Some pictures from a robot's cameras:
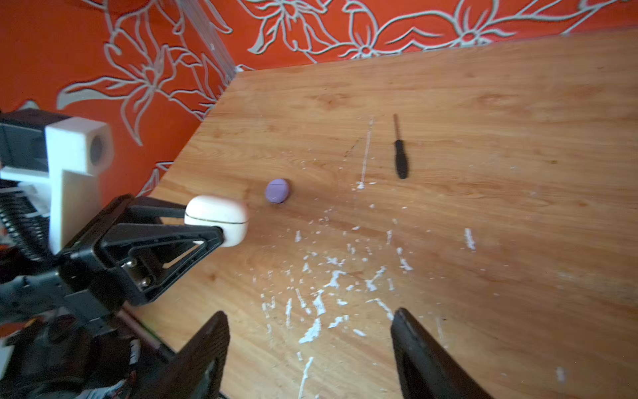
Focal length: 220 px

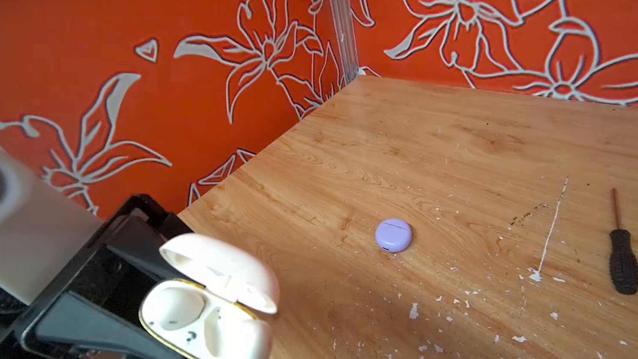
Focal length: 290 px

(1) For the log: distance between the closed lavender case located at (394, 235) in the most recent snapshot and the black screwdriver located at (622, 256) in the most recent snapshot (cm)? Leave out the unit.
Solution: 23.5
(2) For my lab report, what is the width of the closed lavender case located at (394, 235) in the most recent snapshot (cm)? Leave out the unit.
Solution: 4.9
